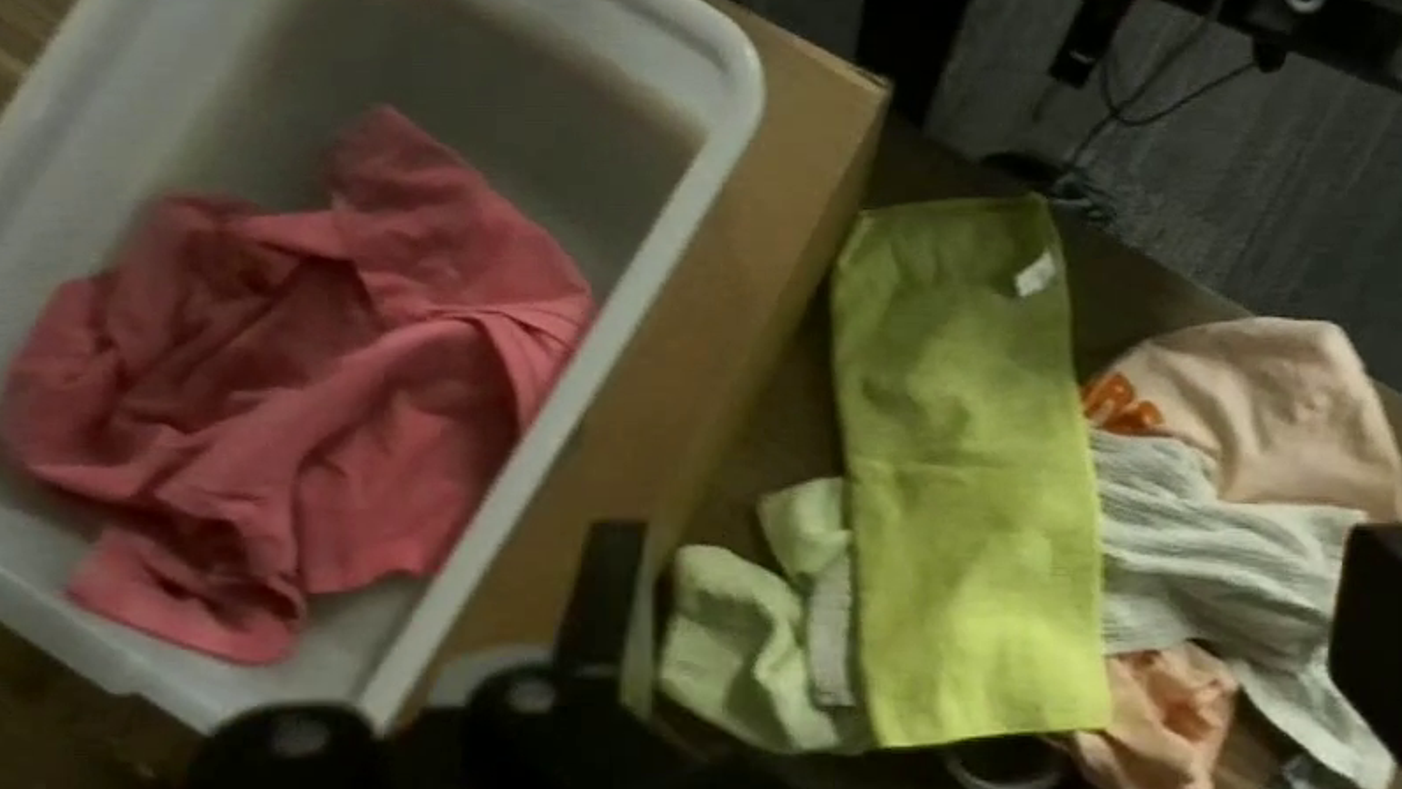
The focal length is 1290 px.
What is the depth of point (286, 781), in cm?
10.2
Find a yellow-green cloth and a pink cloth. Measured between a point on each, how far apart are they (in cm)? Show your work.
Yellow-green cloth: at (957, 388), depth ~ 85.9 cm
Pink cloth: at (300, 437), depth ~ 53.8 cm
Difference in the image plane ~ 32.4 cm
Depth difference = 85.9 - 53.8 = 32.1 cm
Straight-line distance = sqrt(difference in the image plane**2 + depth difference**2) = sqrt(32.4**2 + 32.1**2) = 45.6 cm
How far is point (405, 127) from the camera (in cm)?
60.7
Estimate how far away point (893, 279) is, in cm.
87.9
